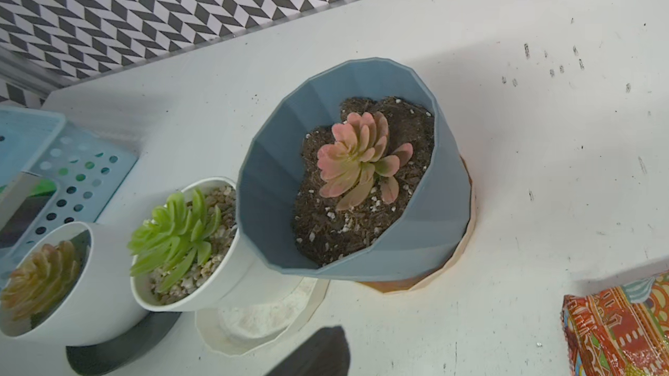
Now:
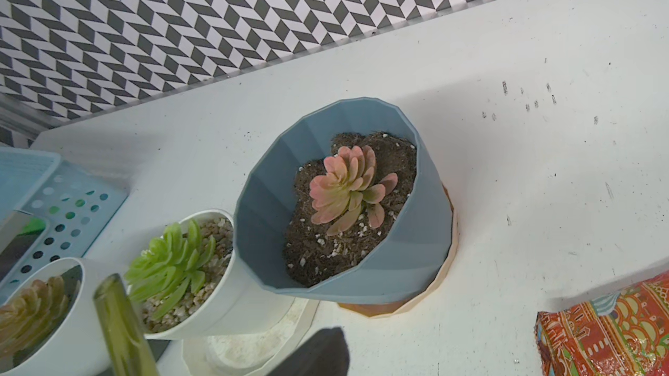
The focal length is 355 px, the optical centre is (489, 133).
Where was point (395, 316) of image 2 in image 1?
[410, 292]
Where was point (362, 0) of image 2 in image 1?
out of view
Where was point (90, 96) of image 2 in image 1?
[96, 54]
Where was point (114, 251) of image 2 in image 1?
[126, 215]
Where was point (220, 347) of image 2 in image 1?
[234, 315]
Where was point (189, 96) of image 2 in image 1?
[195, 56]
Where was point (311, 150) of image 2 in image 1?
[318, 116]
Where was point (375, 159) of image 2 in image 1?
[387, 128]
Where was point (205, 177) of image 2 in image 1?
[213, 142]
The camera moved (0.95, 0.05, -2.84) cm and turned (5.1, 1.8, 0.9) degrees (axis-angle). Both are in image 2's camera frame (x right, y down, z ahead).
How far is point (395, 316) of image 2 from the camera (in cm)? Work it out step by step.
In image 1: (410, 292)
Lens distortion: small, but non-square pixels can throw off triangulation
Depth by eye ≈ 30.5 cm
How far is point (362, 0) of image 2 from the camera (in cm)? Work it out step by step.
In image 1: out of view, so can't triangulate
Depth by eye ≈ 51.9 cm
